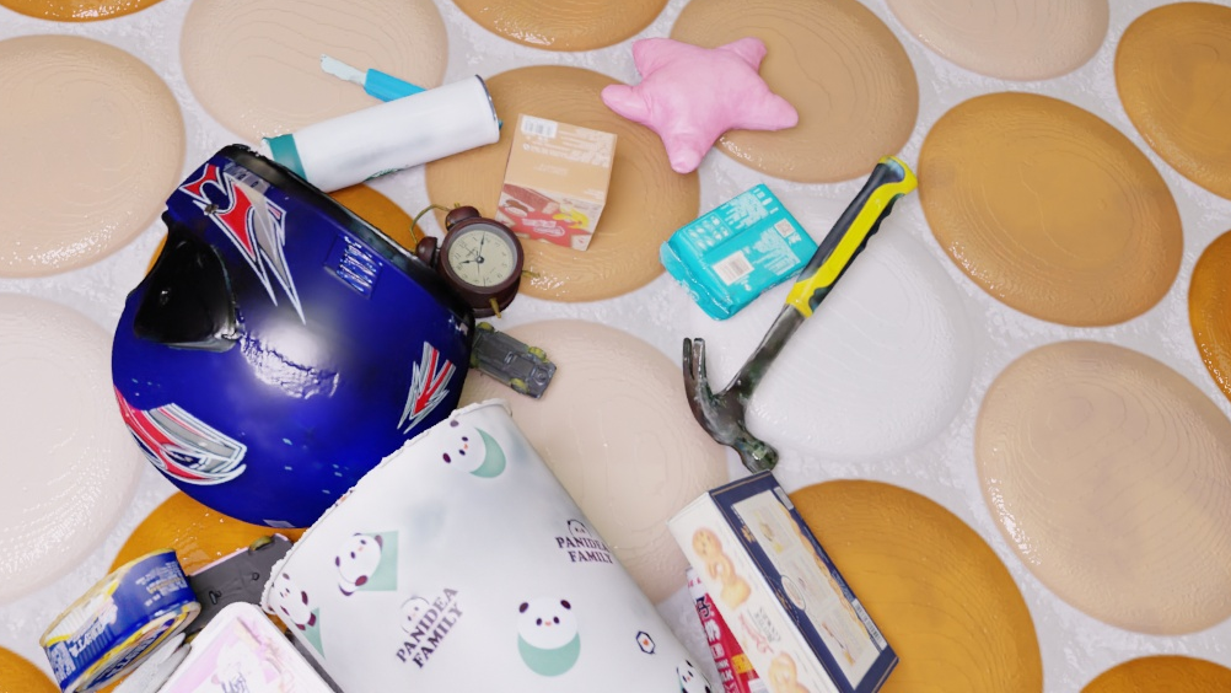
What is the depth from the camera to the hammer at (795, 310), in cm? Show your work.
Edges: (895, 156), (741, 462)
Real size across the view ≈ 30.7 cm
Size in pixels = √((895 - 741)² + (462 - 156)²) = 343 px
Focal length ≈ 1130 px
Depth = focal length · real size / size in pixels = 1130 · 30.7 / 343 = 101.1 cm
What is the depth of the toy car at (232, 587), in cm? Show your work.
Edges: (187, 637), (292, 542)
Real size across the view ≈ 11.1 cm
Size in pixels = √((292 - 187)² + (637 - 542)²) = 142 px
Depth = focal length · real size / size in pixels = 1130 · 11.1 / 142 = 88.3 cm
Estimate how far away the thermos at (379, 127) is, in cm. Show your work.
Edges: (274, 162), (490, 98)
Real size across the view ≈ 21.0 cm
Size in pixels = √((490 - 274)² + (162 - 98)²) = 225 px
Depth = focal length · real size / size in pixels = 1130 · 21.0 / 225 = 105.5 cm
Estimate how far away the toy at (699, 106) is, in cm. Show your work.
Edges: (606, 106), (792, 106)
Real size across the view ≈ 18.5 cm
Size in pixels = 792 - 606 = 186 px
Depth = focal length · real size / size in pixels = 1130 · 18.5 / 186 = 112.4 cm
